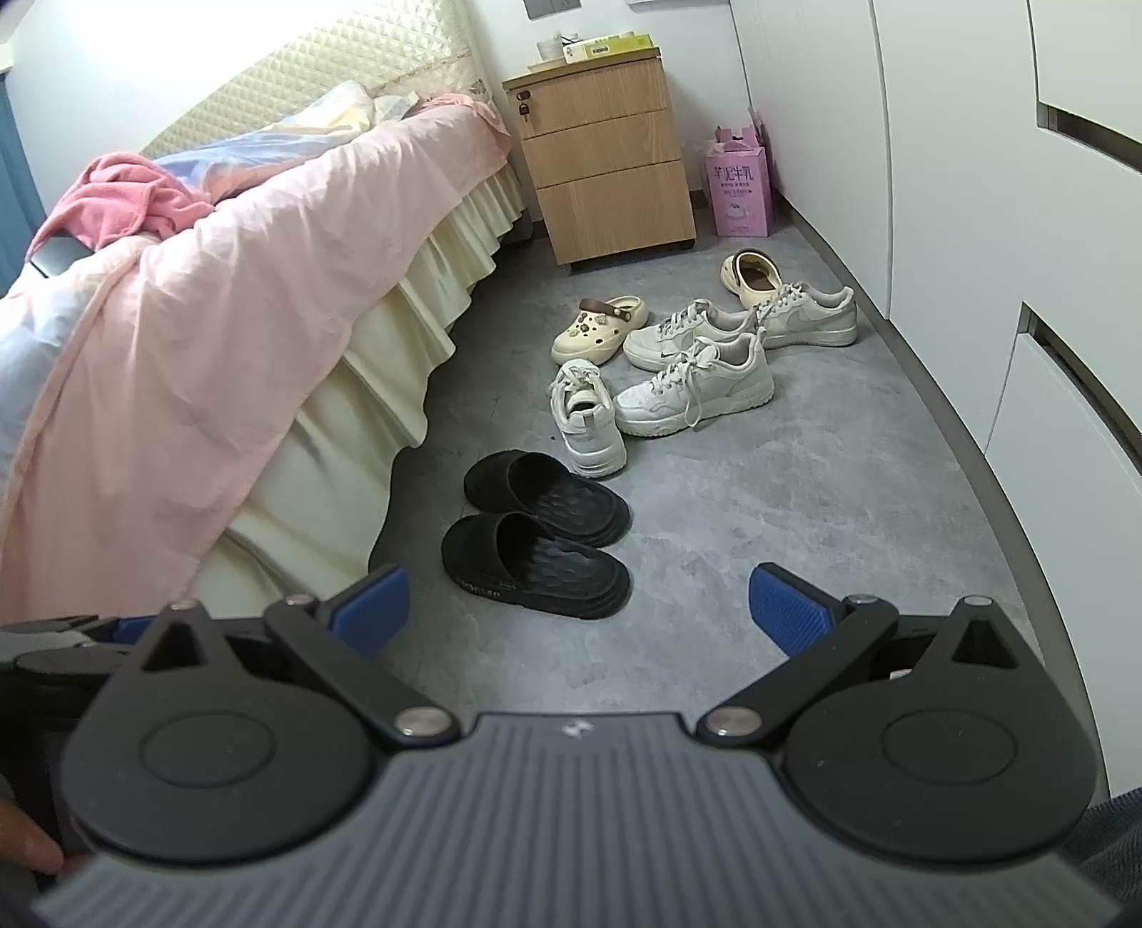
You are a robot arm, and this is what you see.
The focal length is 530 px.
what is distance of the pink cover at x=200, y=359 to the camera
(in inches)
That's 16.6 inches.
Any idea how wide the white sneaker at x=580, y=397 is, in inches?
Looks like 3.5 inches.
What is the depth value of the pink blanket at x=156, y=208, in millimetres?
Around 507 millimetres.
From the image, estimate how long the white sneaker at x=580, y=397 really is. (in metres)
I'd put the white sneaker at x=580, y=397 at 0.199 metres.
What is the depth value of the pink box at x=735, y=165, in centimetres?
Its depth is about 128.3 centimetres.
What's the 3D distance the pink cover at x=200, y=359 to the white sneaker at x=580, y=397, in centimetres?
Around 56.8 centimetres.
